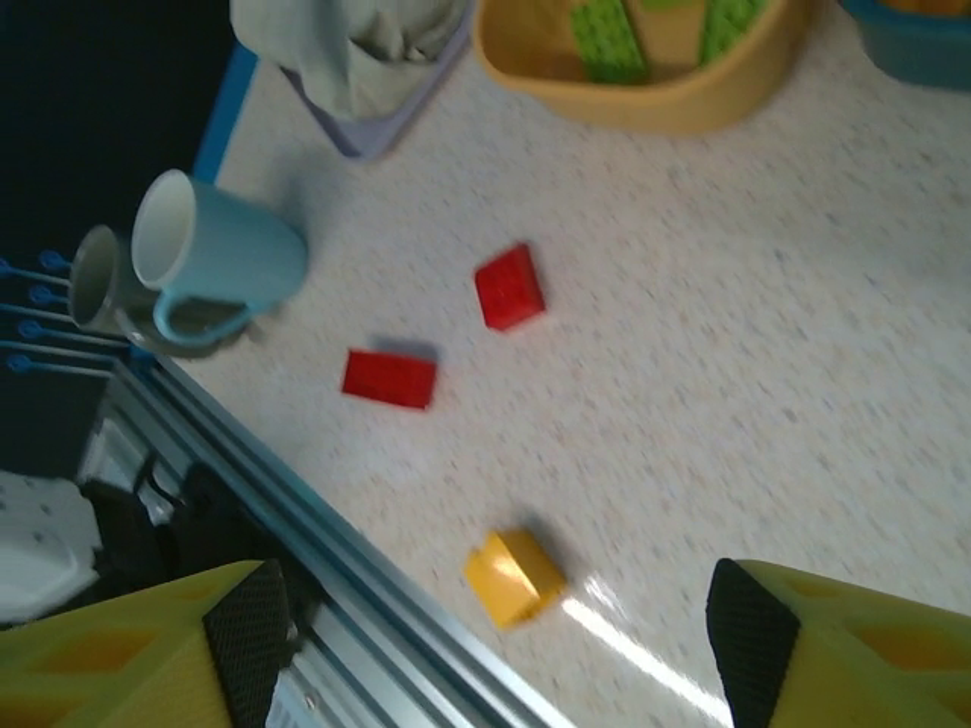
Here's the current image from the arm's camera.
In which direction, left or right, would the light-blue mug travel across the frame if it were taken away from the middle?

Left.

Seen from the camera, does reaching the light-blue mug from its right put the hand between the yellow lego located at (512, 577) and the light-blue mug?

Yes.

